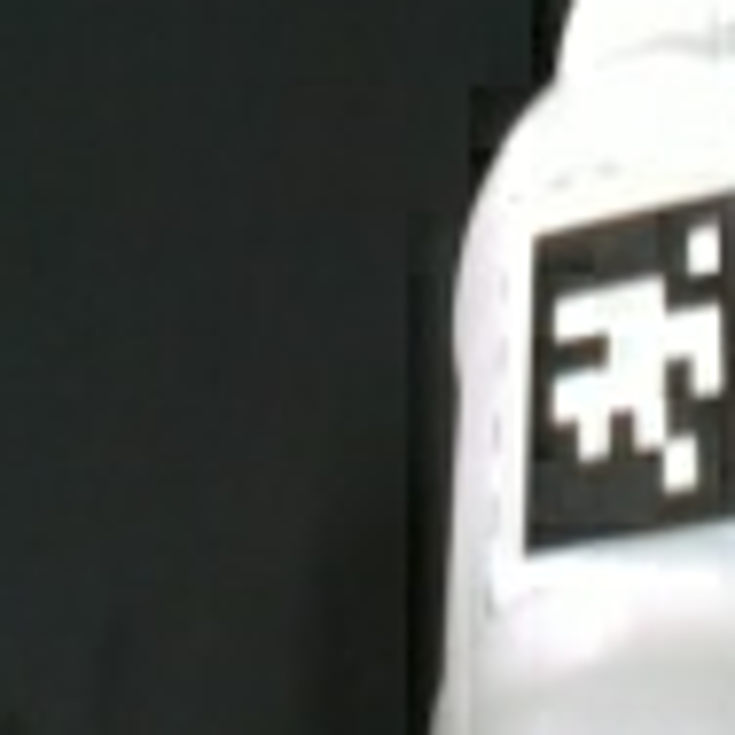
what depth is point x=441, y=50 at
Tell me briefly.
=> The depth of point x=441, y=50 is 16.7 centimeters.
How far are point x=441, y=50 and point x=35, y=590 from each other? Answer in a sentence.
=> The segment joining point x=441, y=50 and point x=35, y=590 has a length of 6.3 centimeters.
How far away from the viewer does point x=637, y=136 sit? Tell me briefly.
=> The camera's distance to point x=637, y=136 comes out to 11.3 centimeters.
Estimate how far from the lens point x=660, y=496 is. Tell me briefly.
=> Judging by eye, point x=660, y=496 is 9.9 centimeters from the camera.
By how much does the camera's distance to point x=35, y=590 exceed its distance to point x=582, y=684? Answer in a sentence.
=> Point x=35, y=590 is more remote from the camera than point x=582, y=684 by 6.1 centimeters.
